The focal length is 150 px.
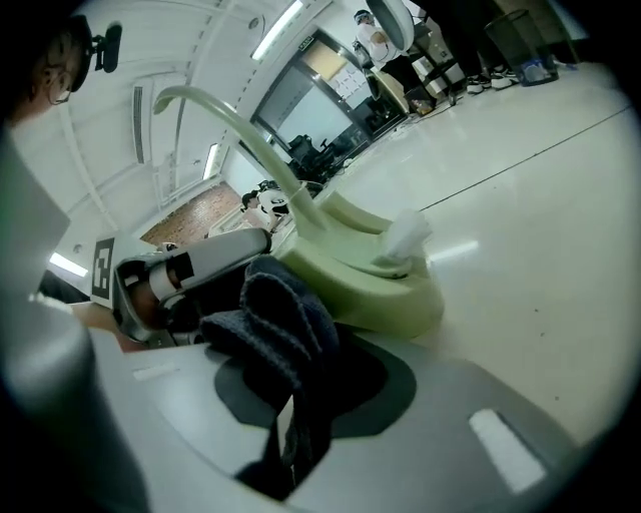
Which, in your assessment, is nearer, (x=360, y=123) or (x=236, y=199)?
(x=360, y=123)

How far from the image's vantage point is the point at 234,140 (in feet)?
11.194

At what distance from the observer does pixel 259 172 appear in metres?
3.681

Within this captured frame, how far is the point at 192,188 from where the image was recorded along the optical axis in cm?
349.1

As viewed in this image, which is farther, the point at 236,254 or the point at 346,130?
the point at 346,130

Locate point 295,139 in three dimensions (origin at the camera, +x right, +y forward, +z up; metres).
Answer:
(-0.477, 2.519, 2.145)

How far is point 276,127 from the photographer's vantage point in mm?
3061

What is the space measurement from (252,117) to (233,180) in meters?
1.988

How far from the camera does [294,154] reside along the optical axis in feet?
8.859

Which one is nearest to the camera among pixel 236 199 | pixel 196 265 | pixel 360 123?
pixel 196 265

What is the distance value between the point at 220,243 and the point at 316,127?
3.821 meters

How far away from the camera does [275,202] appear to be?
1.879 metres

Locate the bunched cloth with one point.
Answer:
(277,326)

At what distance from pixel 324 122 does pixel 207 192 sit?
387.8 cm

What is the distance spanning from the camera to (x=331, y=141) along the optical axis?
115.34 inches

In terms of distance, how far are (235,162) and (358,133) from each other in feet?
11.193

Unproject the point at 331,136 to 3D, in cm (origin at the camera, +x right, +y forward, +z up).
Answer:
(22.5, 285.7, 250.3)

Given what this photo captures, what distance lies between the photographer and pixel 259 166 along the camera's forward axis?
373.3cm
